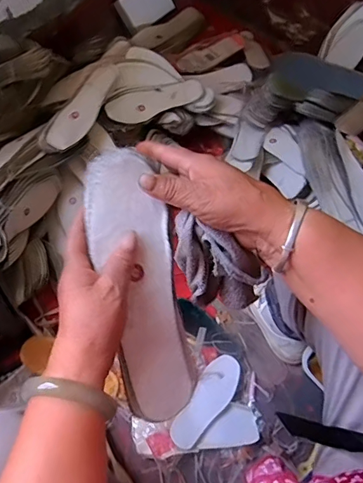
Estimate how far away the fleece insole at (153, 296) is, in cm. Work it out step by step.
Endpoints: (113, 148), (160, 422)
Actual size ≈ 24.7 cm
Apparent size = √((160 - 113)² + (422 - 148)²) = 278 px
Focal length ≈ 420 px
Depth = focal length · actual size / apparent size = 420 · 24.7 / 278 = 37.3 cm
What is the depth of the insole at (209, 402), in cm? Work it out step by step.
Endpoints: (234, 357), (178, 448)
Actual size ≈ 19.0 cm
Apparent size = √((234 - 178)² + (448 - 357)²) = 107 px
Depth = focal length · actual size / apparent size = 420 · 19.0 / 107 = 74.6 cm
